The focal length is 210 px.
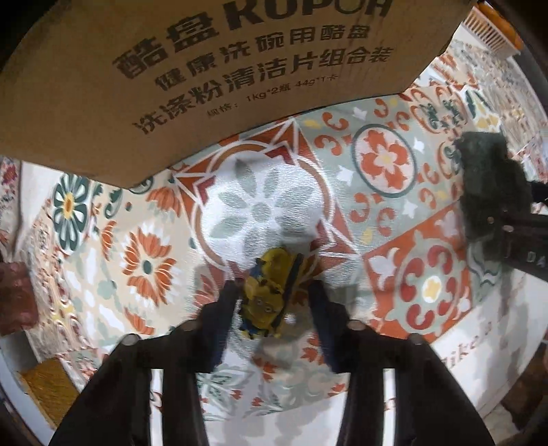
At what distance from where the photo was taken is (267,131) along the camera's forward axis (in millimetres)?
127

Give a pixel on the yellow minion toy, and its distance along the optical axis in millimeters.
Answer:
(267, 292), 99 millimeters

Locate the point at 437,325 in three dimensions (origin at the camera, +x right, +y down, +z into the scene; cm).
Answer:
(13.2, 7.3, 11.7)

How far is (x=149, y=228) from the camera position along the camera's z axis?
13.3 cm

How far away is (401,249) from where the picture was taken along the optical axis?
0.12 metres

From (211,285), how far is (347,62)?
0.15 meters

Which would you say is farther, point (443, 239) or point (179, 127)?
point (443, 239)

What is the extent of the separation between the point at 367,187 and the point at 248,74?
0.10 meters

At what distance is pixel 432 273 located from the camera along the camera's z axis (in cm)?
11.8

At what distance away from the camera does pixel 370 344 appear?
2.57 inches

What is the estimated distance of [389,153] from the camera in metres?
0.12

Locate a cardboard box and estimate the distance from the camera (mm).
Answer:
(206,69), 59 mm

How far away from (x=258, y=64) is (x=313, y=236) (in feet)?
0.32

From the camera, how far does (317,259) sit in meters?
0.12

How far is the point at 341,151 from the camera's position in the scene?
0.12 m

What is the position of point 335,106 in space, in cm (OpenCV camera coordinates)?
(4.5, -8.9, 12.4)

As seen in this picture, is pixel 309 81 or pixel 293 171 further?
pixel 293 171

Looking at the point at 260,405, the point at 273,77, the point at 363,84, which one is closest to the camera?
the point at 273,77

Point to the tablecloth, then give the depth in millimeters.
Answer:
(260, 206), 127 millimeters

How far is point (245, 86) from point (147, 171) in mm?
84
